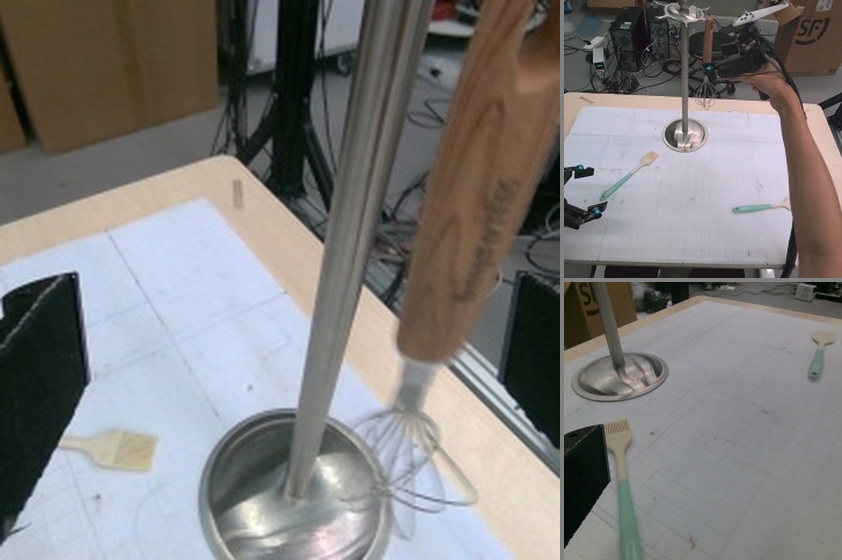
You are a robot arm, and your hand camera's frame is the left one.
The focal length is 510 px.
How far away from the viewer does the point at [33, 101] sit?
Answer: About 1652 millimetres.
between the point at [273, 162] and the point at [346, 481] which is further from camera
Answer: The point at [273, 162].
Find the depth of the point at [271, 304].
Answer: About 531 millimetres.
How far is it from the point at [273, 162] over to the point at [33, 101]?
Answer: About 855 millimetres.
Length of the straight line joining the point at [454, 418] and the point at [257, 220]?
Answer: About 327 millimetres.
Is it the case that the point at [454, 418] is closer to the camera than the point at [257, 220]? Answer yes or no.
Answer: Yes.
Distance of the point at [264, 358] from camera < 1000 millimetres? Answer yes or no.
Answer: Yes.
